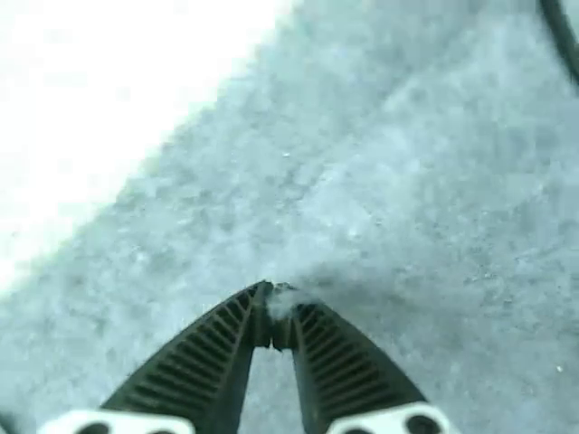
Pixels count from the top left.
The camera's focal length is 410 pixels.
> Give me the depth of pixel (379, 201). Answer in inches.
Pixel (379, 201) appears at a camera distance of 5.5 inches.
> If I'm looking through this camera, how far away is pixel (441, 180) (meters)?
The camera sees pixel (441, 180) at a depth of 0.136 meters.
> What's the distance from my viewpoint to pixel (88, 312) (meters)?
The z-distance from the camera to pixel (88, 312) is 0.164 meters.
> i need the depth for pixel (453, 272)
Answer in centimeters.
The distance from the camera to pixel (453, 272) is 15.0 centimeters.
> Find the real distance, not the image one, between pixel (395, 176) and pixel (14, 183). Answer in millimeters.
The estimated distance from pixel (14, 183) to pixel (395, 176) is 131 millimeters.
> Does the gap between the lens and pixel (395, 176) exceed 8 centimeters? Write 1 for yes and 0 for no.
1
